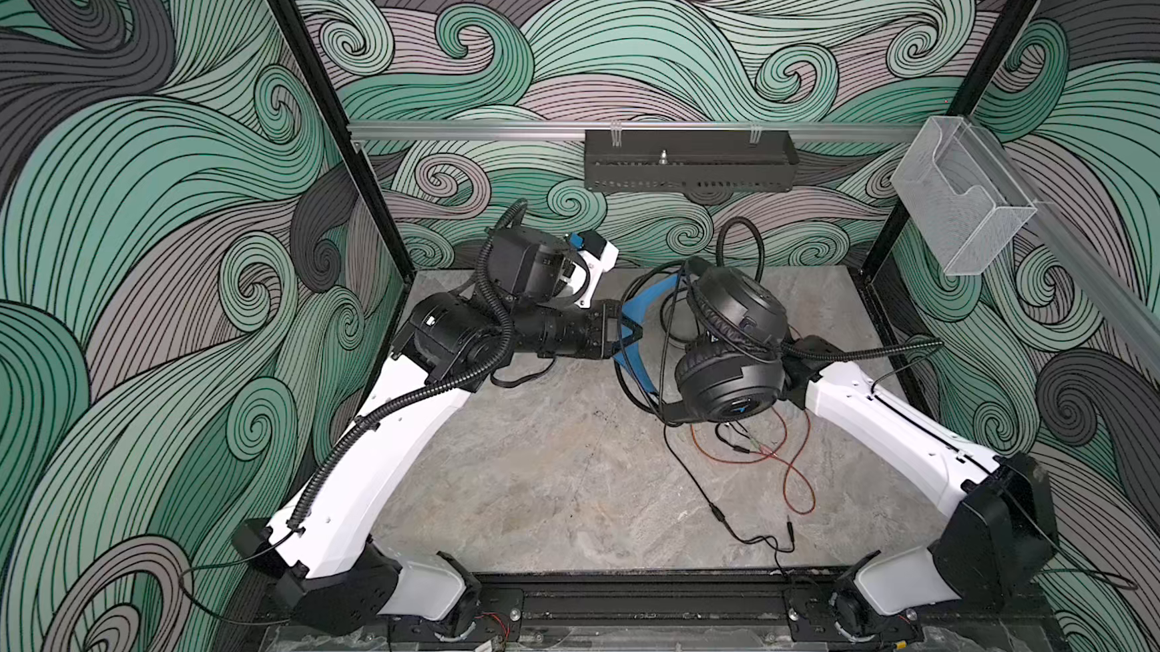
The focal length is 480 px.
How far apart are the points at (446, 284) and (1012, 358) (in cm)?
119.3
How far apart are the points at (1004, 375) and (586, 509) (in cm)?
78.1
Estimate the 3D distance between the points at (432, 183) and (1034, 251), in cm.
116.3
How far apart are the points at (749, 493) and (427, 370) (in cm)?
68.3
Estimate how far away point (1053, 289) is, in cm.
76.5
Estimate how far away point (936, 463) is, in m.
0.45
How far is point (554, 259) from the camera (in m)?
0.46
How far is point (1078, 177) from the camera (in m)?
0.72
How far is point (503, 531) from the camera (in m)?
0.84
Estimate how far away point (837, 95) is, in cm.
94.8
